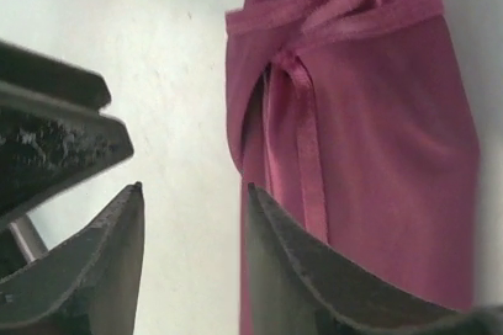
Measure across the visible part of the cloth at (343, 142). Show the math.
Actual size ≈ 8.9 cm
Edge pixels: (233, 159), (472, 123)
Size in pixels = √((472 - 233)² + (159 - 123)²) = 242 px
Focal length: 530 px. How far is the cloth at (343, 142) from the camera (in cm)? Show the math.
Distance from the camera = focal length × actual size / size in pixels = 530 × 8.9 / 242 = 19.5 cm
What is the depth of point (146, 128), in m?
0.286
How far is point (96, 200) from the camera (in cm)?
33.2
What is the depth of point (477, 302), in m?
0.168
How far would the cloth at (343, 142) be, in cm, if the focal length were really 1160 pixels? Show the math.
Distance from the camera = focal length × actual size / size in pixels = 1160 × 8.9 / 242 = 42.7 cm
